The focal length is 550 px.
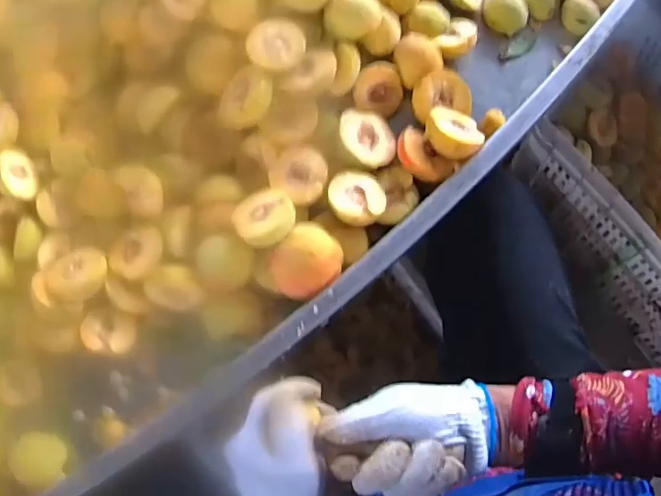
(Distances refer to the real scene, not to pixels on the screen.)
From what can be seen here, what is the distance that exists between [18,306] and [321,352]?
14.74 inches

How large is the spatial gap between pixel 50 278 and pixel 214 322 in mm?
176

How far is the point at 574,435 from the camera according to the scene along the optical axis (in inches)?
14.29

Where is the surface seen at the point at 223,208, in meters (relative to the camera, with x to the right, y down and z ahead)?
(-0.108, -0.040, 0.545)

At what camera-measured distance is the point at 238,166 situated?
0.603 meters

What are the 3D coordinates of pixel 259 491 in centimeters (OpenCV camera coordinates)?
(-4.4, 18.7, 38.9)

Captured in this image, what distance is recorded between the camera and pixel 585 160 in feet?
2.395

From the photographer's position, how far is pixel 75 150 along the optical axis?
55.9 centimetres

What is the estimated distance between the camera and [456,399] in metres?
0.390

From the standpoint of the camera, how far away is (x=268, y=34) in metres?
0.536

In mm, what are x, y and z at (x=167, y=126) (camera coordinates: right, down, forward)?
(-179, -135, 579)

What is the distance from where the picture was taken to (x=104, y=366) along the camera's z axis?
0.543m

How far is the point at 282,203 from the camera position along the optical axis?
0.518 metres

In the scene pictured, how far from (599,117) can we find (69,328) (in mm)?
882

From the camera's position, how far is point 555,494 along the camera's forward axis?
1.039 ft
